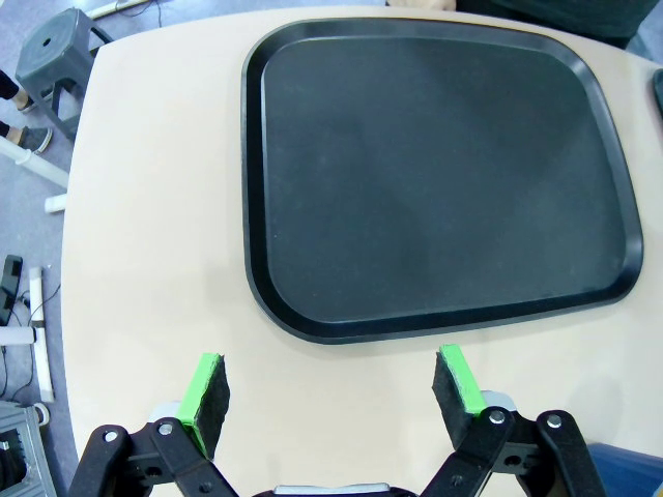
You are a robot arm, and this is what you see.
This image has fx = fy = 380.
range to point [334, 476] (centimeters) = 24.1
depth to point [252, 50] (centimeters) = 27.3
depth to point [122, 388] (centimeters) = 24.7
